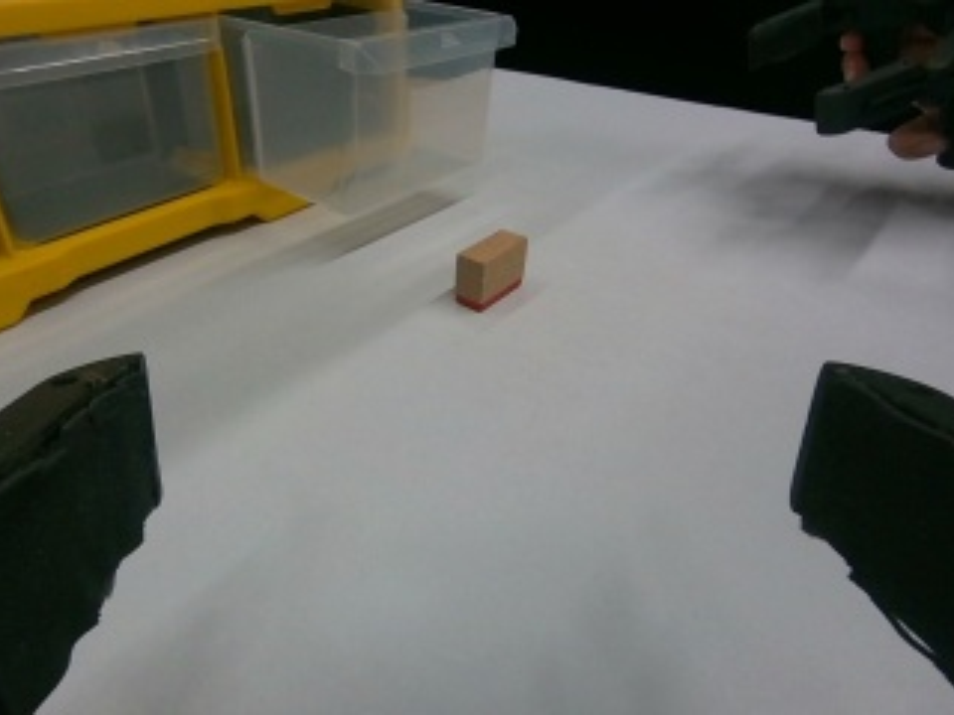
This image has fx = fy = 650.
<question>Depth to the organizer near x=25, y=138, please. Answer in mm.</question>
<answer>267 mm.</answer>
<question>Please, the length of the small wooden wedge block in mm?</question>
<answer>40 mm.</answer>
